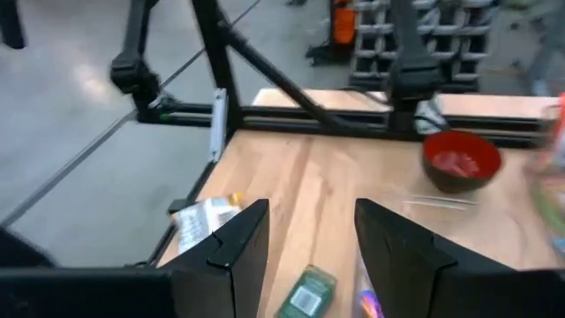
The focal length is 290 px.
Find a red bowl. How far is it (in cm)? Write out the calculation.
Location: (462, 158)
Edges: (424, 166), (499, 152)
Size in the image = sqrt((499 - 424)**2 + (166 - 152)**2) = 76 px
True size ~ 11.2 cm
Distance from the camera = focal length * true size / size in the image = 290 * 11.2 / 76 = 42.7 cm
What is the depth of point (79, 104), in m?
2.583
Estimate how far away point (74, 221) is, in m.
1.612
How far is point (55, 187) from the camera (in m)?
1.839
